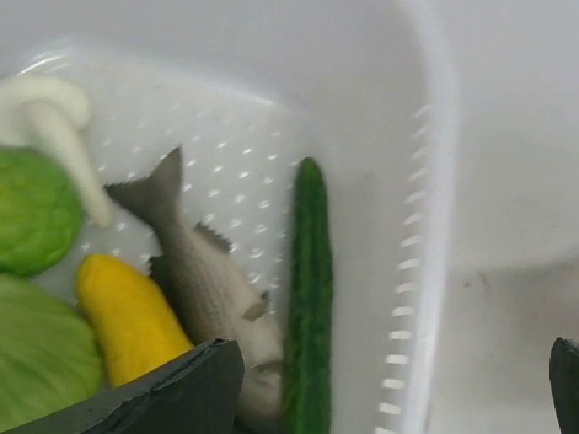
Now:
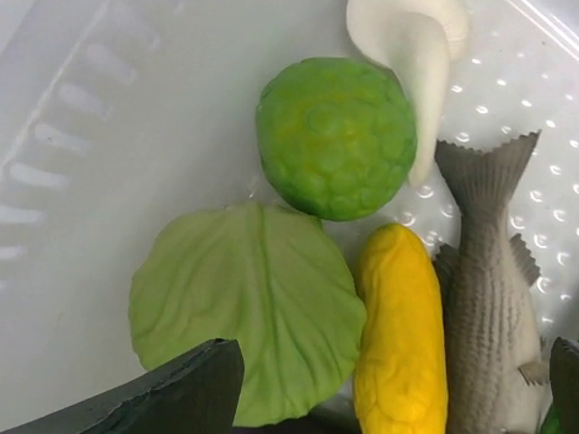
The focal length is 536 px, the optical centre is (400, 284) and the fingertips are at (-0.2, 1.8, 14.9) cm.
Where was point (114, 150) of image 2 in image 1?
out of view
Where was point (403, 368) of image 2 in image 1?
[136, 351]
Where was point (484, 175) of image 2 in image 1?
[154, 193]
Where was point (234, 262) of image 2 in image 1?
out of view
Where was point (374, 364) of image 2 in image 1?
[115, 360]
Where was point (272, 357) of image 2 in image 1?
out of view
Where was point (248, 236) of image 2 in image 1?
out of view
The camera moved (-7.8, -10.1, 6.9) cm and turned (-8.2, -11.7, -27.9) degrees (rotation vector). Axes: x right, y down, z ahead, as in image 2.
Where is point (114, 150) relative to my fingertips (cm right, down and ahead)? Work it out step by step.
Match in image 1: out of view, so can't triangulate
Estimated depth: about 27.1 cm
Right of the camera: about -14.6 cm
Down from the camera: about -6.9 cm
From the fingertips = (right, down, depth) - fingertips = (-14.6, -6.9, 27.1) - (-0.2, 1.8, 14.9) = (-14.4, -8.7, 12.2) cm
Is that point where the fingertips would close? no
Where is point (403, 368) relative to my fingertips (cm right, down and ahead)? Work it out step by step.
Match in image 1: (136, 351)
Lens distortion: small
Corrected for the turn = (136, 351) rotated by (8.2, 11.7, 27.9) degrees = (273, 177)
Disparity in y = 177 - 368 = -191 px
Pixels from centre = 177 - 284 = -107 px
Depth = (focal length * move down - pixels from centre * move ahead) / disparity = (536 * (-10.1) - (-107) * 6.9) / (-191) = (-5413.6 - (-738.3)) / (-191) = -4675.3 / (-191) = 24.5 cm
Right of the camera = (x - centre x) * depth / focal length = (403 - 400) * 24.5 / 536 = 0.1 cm
Down from the camera = (y - centre y) * depth / focal length = (368 - 284) * 24.5 / 536 = 3.8 cm
From the fingertips = (right, down, depth) - fingertips = (0.1, 3.8, 24.5) - (-0.2, 1.8, 14.9) = (0.3, 2.0, 9.6) cm
Is that point where the fingertips would close? no
